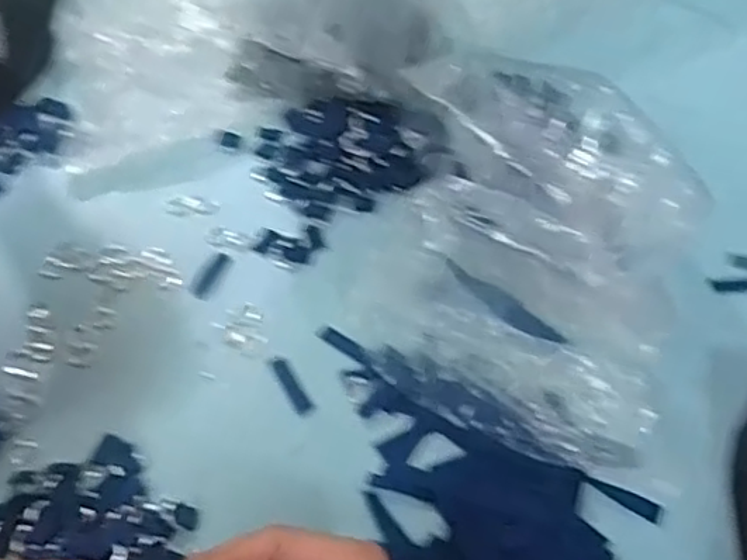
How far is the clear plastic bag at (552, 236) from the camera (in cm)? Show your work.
Edge pixels: (579, 70), (489, 434)
Actual size ≈ 24.6 cm
Size in pixels = √((579 − 489)² + (434 − 70)²) = 375 px
Focal length ≈ 850 px
Distance = focal length × actual size ÷ size in pixels = 850 × 24.6 ÷ 375 = 55.8 cm
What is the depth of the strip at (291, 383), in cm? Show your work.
Edge pixels: (274, 357), (307, 414)
Actual size ≈ 4.4 cm
Size in pixels = √((307 − 274)² + (414 − 357)²) = 66 px
Distance = focal length × actual size ÷ size in pixels = 850 × 4.4 ÷ 66 = 56.7 cm
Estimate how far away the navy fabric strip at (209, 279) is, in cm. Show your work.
Edge pixels: (226, 253), (194, 297)
Actual size ≈ 4.0 cm
Size in pixels = √((226 − 194)² + (297 − 253)²) = 54 px
Distance = focal length × actual size ÷ size in pixels = 850 × 4.0 ÷ 54 = 63.0 cm
